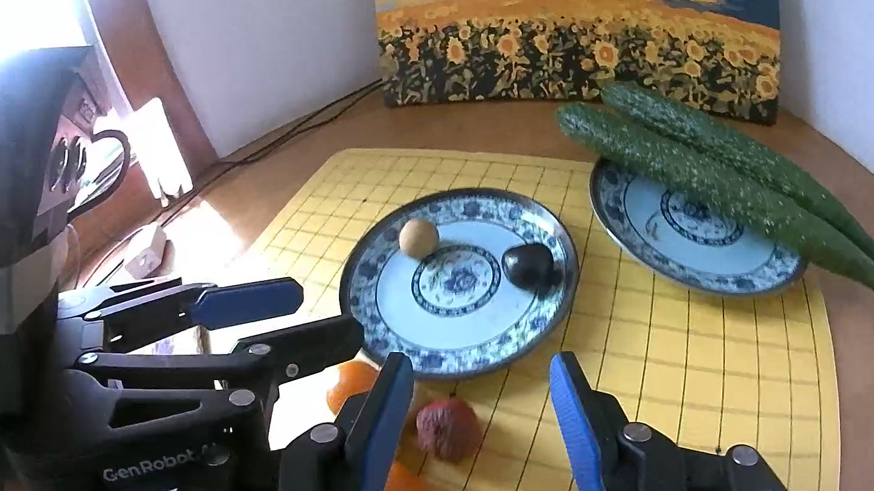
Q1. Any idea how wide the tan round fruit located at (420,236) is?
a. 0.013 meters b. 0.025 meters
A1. b.

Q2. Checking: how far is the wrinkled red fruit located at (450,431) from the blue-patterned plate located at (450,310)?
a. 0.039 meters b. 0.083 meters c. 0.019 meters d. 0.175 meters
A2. b.

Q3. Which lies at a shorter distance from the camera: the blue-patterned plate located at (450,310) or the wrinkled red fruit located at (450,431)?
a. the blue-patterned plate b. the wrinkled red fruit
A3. b.

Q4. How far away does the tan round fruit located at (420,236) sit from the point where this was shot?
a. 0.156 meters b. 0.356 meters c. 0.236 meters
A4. c.

